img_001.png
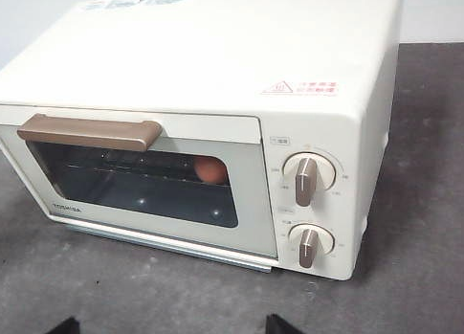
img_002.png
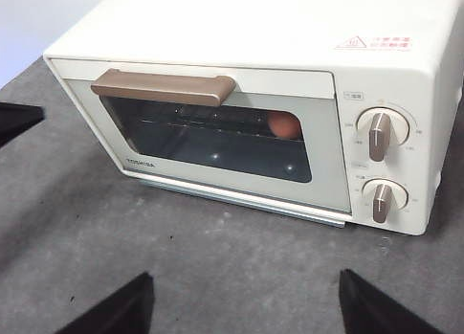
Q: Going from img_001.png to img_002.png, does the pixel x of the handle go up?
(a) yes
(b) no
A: a
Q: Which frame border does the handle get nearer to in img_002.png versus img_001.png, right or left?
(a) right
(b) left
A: a
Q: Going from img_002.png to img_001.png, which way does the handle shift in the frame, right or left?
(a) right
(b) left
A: b
